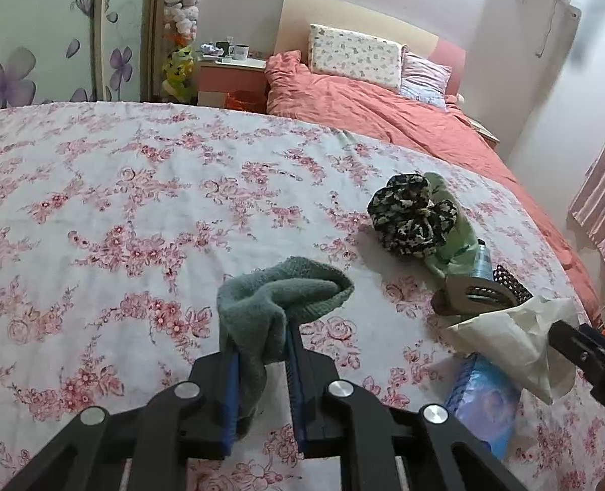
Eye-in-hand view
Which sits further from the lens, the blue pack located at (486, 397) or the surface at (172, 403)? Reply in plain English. The blue pack located at (486, 397) is further away.
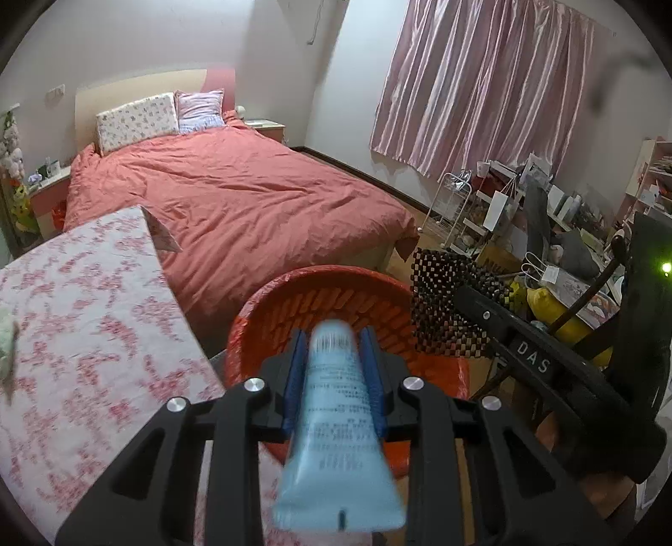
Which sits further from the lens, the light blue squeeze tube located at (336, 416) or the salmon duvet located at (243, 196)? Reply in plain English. The salmon duvet is further away.
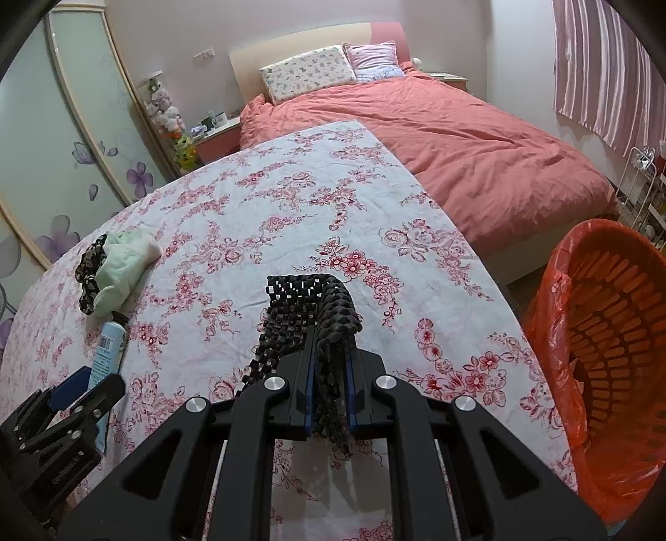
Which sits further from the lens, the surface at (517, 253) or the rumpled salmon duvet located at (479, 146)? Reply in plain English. The rumpled salmon duvet located at (479, 146) is further away.
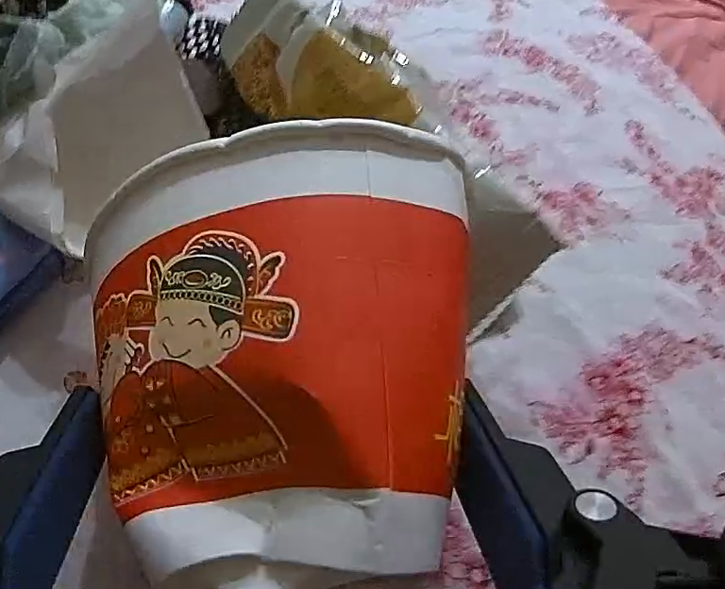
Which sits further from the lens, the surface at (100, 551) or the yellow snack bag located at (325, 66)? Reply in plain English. The yellow snack bag located at (325, 66) is further away.
